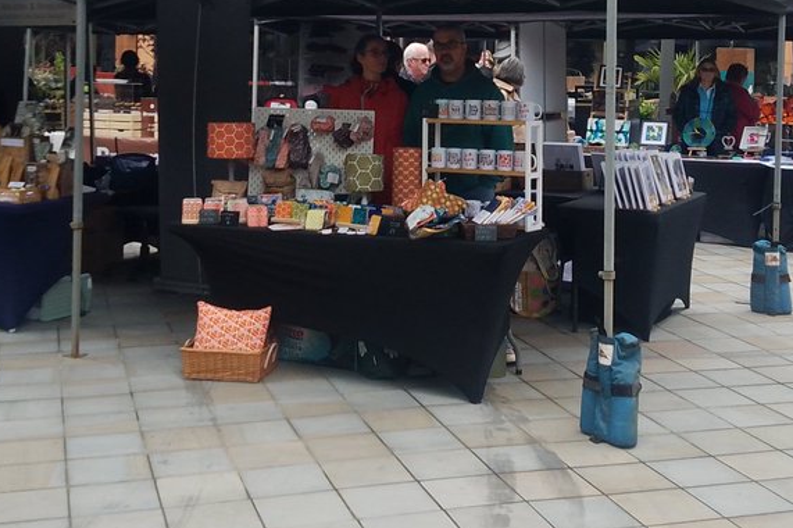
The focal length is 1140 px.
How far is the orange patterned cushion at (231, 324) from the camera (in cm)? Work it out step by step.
Opposite edges: (195, 325), (269, 332)
Physical span ≈ 36.1 cm
Span in the image = sqrt((269 - 195)^2 + (332 - 325)^2) = 74 px
Distance = focal length * physical span / span in the image = 1140 * 36.1 / 74 = 556.1 cm
